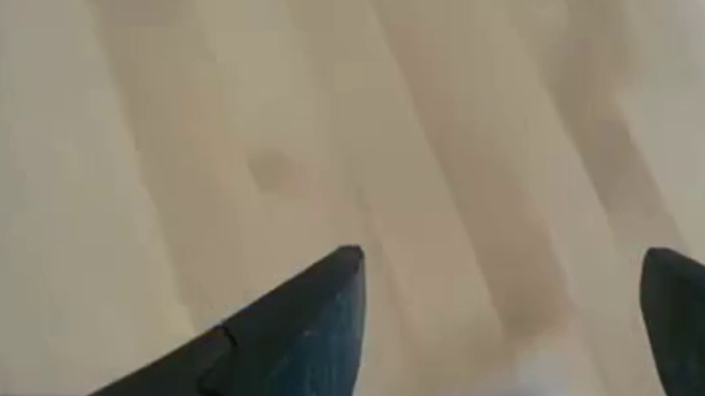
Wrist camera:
How far into the scene is the spot at pixel (39, 76), counting from the camera, in cm? Tell me briefly.
29.0 cm or so.
Give me the range from the camera to the spot at pixel (190, 203). Give it in cm. Tell me briefly.
27.6 cm from the camera.
Which sits closer to the camera, the spot at pixel (649, 84) or the spot at pixel (456, 248), in this frame? Tell me briefly.
The spot at pixel (456, 248) is the nearer one.
Check whether the distance from the camera to the spot at pixel (505, 395) exceeds 60 cm. (yes/no)
No.
What's the distance from my viewpoint to the spot at pixel (47, 105), in cm? Tell me briefly.
It's roughly 28.4 cm from the lens.
How far off is the spot at pixel (649, 84) from the spot at pixel (47, 105), in cm? Tell me briefly.
Looks like 33.4 cm.
Depth to the spot at pixel (138, 126), please. Give it in cm. Tell me briefly.
28.7 cm from the camera.
The spot at pixel (456, 248) from the spot at pixel (39, 76), distance, in cm? Tell me briefly.
I'd say 20.0 cm.
